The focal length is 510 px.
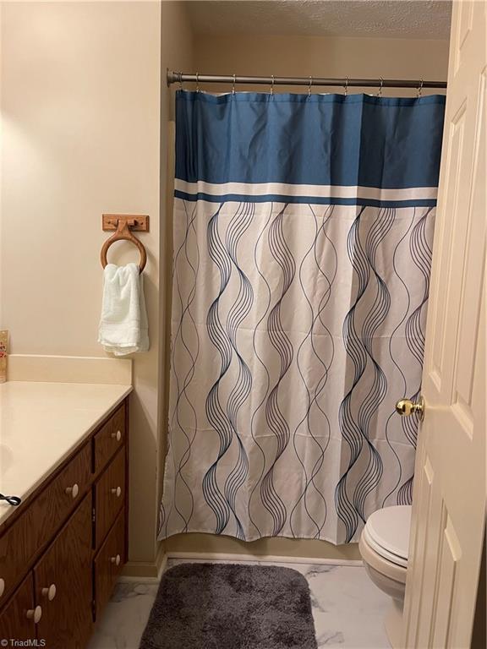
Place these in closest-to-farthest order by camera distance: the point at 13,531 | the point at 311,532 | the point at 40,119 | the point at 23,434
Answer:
the point at 13,531 → the point at 23,434 → the point at 40,119 → the point at 311,532

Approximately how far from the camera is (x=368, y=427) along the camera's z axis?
221cm

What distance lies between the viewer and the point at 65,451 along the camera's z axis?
4.42 feet

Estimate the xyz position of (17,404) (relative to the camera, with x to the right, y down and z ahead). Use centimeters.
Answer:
(-77, 27, 175)

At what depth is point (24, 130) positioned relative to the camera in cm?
194

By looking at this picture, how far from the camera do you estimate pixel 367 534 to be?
1.85 m

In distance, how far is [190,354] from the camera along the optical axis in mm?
2186

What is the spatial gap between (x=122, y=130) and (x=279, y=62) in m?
0.98

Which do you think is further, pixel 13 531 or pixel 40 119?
pixel 40 119

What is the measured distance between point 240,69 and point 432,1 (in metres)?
0.88

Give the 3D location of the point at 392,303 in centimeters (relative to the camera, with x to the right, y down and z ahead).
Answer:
(62, -9, 213)

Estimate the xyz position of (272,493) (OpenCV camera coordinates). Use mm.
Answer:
(129, 745, 2264)

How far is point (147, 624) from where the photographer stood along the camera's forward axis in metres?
1.88

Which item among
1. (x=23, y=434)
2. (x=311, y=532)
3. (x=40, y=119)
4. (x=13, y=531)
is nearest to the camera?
(x=13, y=531)

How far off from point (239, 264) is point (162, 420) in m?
0.74

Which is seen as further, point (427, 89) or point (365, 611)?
point (427, 89)

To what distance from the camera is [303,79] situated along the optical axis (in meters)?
2.04

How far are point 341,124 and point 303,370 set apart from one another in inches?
39.8

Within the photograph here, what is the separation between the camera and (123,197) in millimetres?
1968

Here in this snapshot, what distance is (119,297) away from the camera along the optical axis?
6.33 ft

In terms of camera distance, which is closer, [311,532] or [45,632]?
[45,632]

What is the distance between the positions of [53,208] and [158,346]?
2.19 feet

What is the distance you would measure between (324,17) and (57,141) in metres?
1.30
